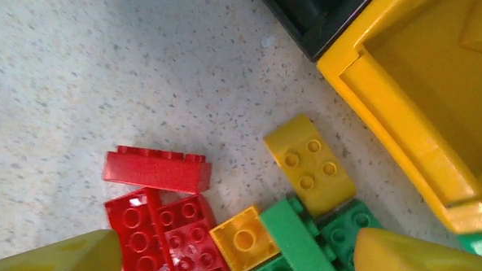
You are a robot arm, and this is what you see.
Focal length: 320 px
Assess: does a 8 inches forward motion of the gripper take the fingertips past the red lego near (167,170)?
=> yep
The camera is staying still. Which way should the yellow bin near (409,64) move so it's centred from side to side in the photo?
=> left
Moving 7 inches along the pointing direction, do the gripper's fingertips undershoot the yellow bin near (409,64)?
=> nope
If the gripper moves 6 inches forward, will its fingertips undershoot the green brick near (295,235)?
=> nope
